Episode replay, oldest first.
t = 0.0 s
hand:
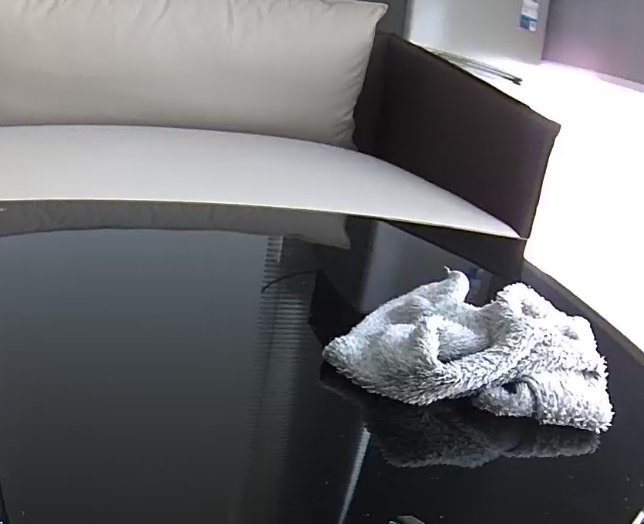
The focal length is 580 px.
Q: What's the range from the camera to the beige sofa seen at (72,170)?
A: 0.753 m
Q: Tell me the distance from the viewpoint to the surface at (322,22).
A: 1.253 m
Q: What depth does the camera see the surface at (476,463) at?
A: 0.258 m
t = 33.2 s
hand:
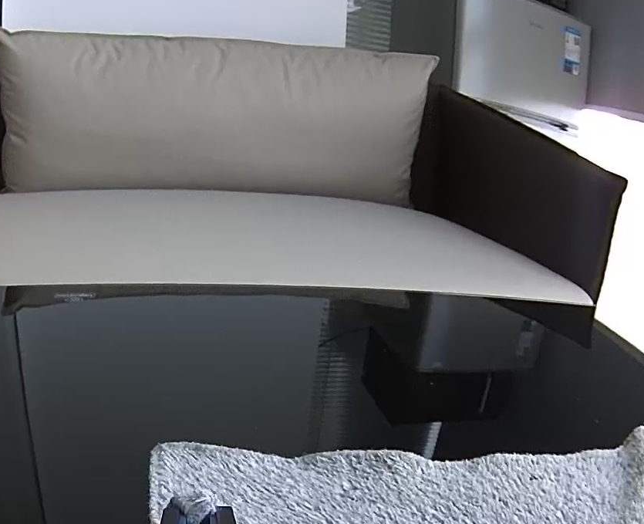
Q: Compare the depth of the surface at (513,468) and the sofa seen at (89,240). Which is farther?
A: The sofa seen at (89,240)
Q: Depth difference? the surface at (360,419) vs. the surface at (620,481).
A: 0.064 m
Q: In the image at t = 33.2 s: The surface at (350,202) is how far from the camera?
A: 1.206 m
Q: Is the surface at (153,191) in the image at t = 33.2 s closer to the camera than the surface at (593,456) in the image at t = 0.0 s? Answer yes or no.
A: No
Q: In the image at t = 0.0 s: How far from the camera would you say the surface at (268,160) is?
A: 0.973 m
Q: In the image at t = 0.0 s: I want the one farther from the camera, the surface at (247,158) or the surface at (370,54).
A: The surface at (370,54)
